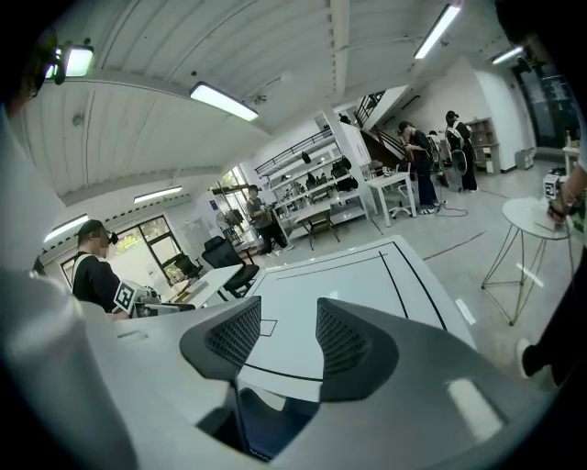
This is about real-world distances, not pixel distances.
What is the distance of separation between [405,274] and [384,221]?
2.383 m

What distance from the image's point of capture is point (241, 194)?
5957mm

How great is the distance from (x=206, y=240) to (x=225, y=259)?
3.343 m

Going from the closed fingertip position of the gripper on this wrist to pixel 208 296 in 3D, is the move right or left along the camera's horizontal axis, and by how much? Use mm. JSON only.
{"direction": "left", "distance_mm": 656}

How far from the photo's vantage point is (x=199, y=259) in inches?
165.67

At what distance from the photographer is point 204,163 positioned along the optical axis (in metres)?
3.054

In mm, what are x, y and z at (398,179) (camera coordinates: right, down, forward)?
(1689, -840, 1771)

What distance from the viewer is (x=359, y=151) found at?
4252mm

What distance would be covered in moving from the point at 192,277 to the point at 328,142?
5197 millimetres

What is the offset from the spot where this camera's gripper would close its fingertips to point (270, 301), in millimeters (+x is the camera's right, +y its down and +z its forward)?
(-82, 244, 456)

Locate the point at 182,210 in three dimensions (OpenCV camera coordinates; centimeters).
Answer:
(-385.5, -80.4, 421.6)

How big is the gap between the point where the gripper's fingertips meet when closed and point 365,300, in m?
0.375

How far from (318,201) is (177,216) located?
184.42 inches

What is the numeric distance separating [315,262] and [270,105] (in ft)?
9.761

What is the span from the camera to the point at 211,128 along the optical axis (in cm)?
189.5

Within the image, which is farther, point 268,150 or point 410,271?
point 268,150

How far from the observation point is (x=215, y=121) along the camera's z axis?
179.3cm

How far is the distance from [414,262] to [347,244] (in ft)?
6.374

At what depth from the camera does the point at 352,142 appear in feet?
13.755

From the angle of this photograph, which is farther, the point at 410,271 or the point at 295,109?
the point at 295,109

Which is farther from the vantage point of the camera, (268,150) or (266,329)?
(268,150)

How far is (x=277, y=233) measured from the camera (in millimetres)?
3446

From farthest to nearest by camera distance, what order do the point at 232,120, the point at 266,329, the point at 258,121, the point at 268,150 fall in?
the point at 268,150 > the point at 258,121 > the point at 232,120 > the point at 266,329

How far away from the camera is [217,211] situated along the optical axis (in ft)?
17.834

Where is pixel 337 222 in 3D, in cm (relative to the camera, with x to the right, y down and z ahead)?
(105.4, -23.8, 304.7)

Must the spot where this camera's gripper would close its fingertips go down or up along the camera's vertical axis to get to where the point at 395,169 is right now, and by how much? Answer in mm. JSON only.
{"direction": "up", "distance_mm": 1204}

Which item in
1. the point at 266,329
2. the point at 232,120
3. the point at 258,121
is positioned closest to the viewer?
the point at 266,329
